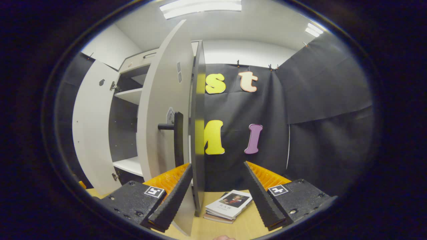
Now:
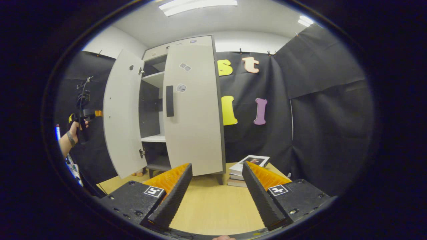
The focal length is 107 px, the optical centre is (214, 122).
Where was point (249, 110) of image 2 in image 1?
[240, 138]
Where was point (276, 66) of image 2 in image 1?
[277, 84]
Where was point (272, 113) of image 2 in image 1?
[266, 141]
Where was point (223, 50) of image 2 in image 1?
[218, 62]
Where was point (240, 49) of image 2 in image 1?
[237, 61]
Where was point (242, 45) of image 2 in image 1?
[240, 56]
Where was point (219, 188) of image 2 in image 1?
[195, 219]
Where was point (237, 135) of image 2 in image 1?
[222, 165]
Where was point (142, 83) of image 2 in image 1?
[115, 101]
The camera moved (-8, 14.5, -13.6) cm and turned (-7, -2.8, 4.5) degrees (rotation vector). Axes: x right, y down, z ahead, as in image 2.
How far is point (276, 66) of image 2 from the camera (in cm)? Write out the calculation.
Same point in image 1: (277, 84)
Lens distortion: too large to triangulate
Estimated depth ≈ 90.1 cm
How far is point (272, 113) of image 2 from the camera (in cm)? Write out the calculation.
Same point in image 1: (266, 141)
Lens distortion: too large to triangulate
Estimated depth ≈ 94.9 cm
